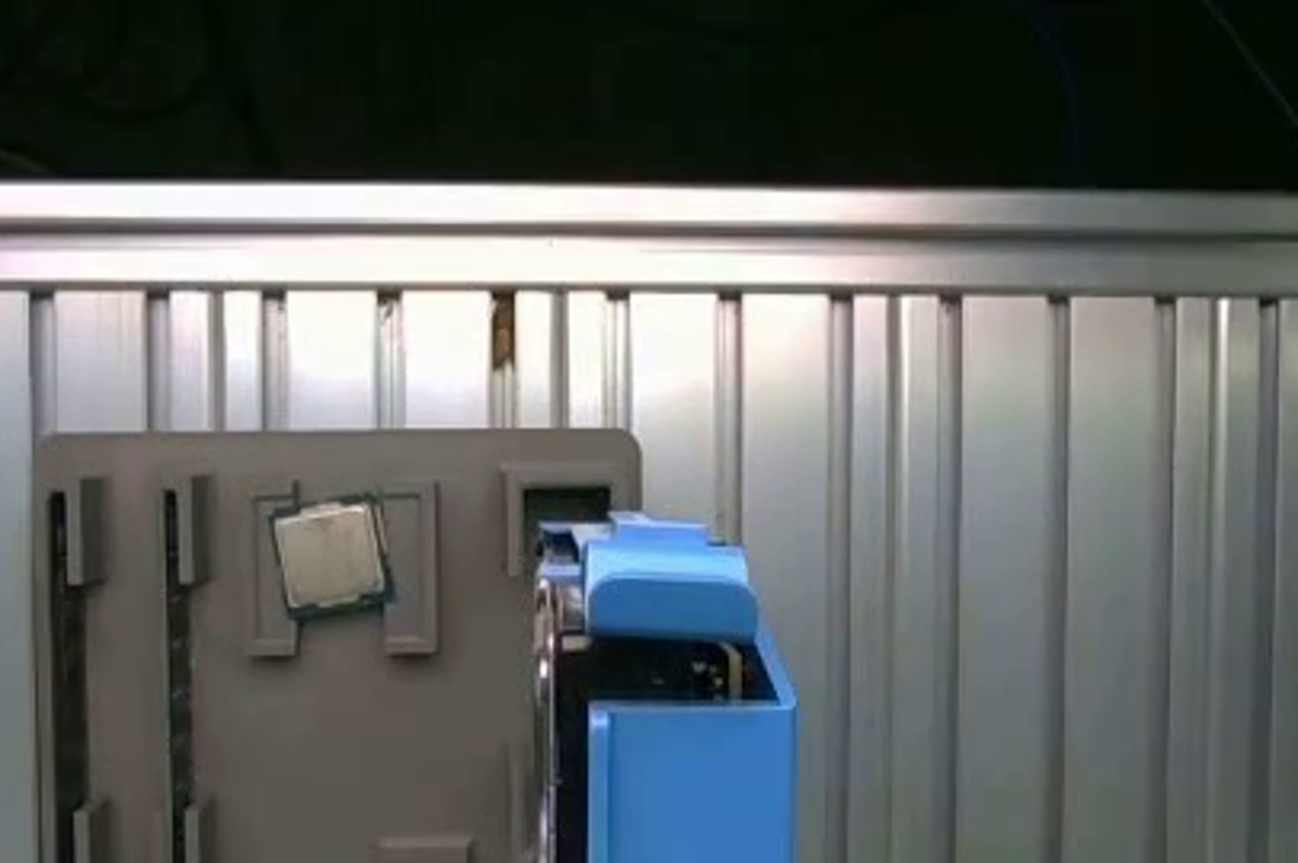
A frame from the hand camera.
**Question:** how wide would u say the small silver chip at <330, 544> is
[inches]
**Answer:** 1.4 inches

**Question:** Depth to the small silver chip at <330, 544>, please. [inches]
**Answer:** 16.6 inches

